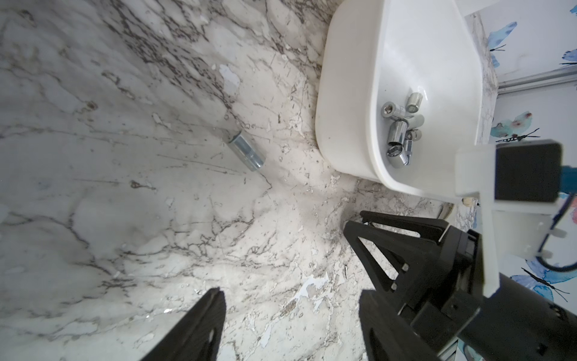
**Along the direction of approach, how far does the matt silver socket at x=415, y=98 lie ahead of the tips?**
22.2 centimetres

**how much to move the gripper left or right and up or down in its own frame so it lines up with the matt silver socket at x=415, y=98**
right: 16.4 centimetres, then up: 6.2 centimetres

